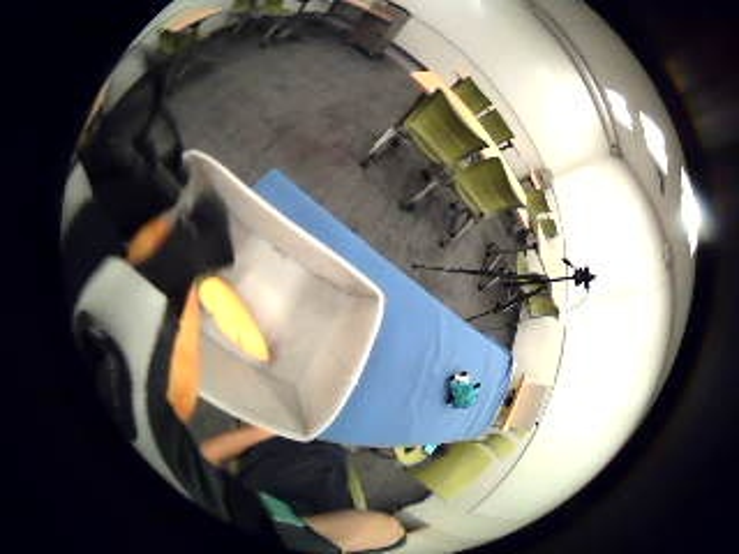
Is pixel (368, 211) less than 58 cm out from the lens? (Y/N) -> N
